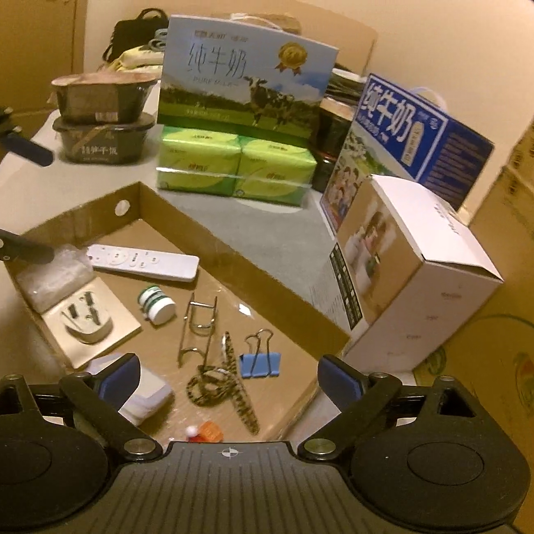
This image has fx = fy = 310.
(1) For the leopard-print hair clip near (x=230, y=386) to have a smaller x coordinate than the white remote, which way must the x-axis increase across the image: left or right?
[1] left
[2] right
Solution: 1
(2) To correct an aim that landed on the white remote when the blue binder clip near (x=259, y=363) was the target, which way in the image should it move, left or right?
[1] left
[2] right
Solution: 2
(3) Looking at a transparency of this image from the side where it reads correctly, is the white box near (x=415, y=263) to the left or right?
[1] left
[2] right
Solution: 2
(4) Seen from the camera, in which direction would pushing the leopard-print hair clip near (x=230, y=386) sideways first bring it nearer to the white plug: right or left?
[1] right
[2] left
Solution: 2
